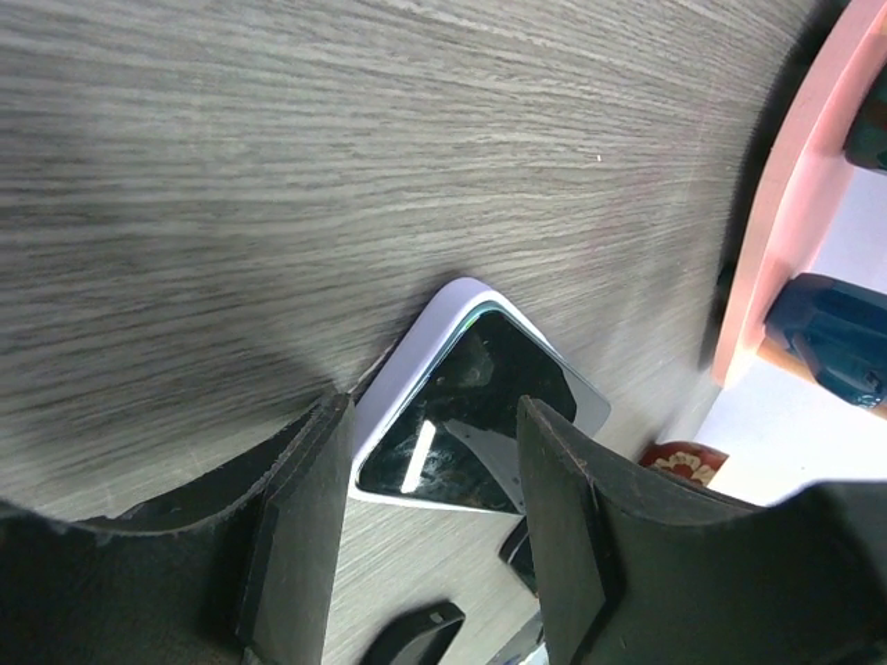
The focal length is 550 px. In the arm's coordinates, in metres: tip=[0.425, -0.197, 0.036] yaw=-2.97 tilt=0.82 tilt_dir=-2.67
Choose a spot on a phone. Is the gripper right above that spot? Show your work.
Phone: at (435, 419)
Where the gripper would land: (414, 389)
Gap right in the picture ≈ 0.008 m
Gap up in the picture ≈ -0.019 m
Picture right, in the arm's axes = (cos(yaw), sin(yaw)) = (cos(-2.97), sin(-2.97)) = (-0.985, -0.171)
Picture up, in the arm's axes = (-sin(yaw), cos(yaw)) = (0.171, -0.985)
Move = gap right · picture right + gap up · picture up = 0.008 · (-0.985, -0.171) + (-0.019) · (0.171, -0.985) = (-0.011, 0.017) m
Target = tip + move = (0.425, -0.197) + (-0.011, 0.017) = (0.414, -0.180) m
Length of the move = √((-0.011)² + 0.017²) = 0.02025 m
Lined up (within 0.02 m)? 0.02025 ≥ 0.02, so no
